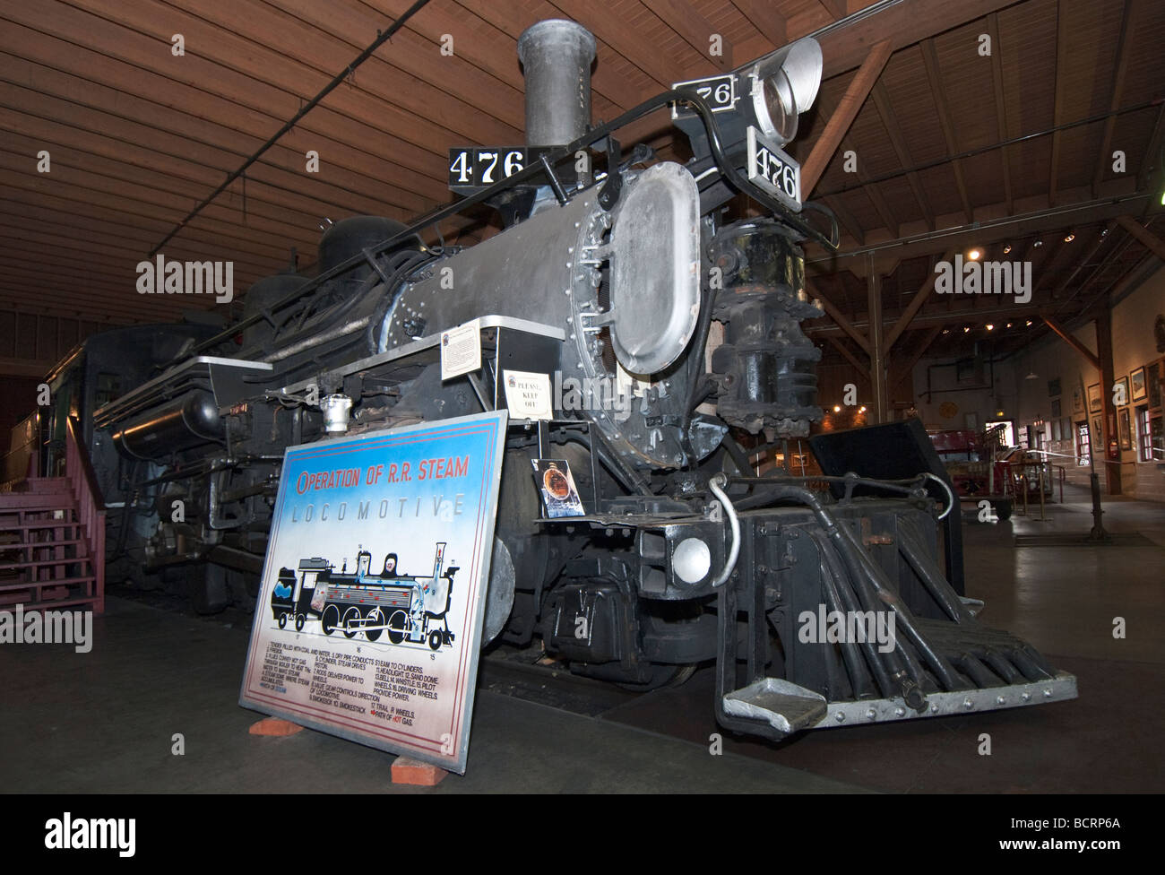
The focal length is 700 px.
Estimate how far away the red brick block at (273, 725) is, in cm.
268.0
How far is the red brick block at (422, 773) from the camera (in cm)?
215.6
